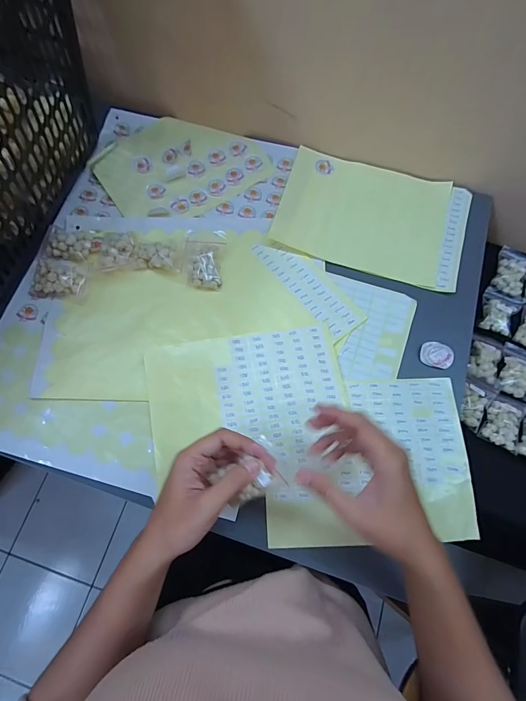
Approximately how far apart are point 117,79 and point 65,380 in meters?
0.43

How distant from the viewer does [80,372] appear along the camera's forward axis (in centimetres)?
35.7

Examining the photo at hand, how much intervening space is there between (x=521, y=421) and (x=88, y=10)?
718 mm

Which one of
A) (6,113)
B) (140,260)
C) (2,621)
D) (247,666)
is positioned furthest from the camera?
(2,621)

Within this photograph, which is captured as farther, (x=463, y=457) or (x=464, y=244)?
(x=464, y=244)

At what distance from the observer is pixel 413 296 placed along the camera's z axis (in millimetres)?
417

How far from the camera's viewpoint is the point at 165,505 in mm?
250

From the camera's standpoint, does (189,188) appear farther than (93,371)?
Yes

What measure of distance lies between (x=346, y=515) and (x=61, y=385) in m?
0.31

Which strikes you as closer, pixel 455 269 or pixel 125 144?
pixel 455 269

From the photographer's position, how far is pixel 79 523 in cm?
119.8

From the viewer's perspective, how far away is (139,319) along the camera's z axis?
38.3 centimetres

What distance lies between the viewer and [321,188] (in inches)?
18.58

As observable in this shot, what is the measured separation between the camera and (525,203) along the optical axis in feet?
2.99

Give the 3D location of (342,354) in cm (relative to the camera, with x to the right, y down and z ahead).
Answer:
(8.9, 0.7, 38.8)

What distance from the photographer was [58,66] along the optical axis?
362 millimetres

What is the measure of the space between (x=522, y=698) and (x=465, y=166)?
3.293 feet

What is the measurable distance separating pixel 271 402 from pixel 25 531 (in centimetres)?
123.6

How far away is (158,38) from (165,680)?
64.6 cm

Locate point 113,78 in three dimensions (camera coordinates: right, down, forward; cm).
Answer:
(-20.9, -37.3, 49.1)

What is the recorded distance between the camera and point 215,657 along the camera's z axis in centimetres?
19.9

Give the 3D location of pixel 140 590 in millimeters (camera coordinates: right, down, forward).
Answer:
(-92, 181, 234)

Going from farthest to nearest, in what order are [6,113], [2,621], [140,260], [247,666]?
[2,621] → [140,260] → [6,113] → [247,666]
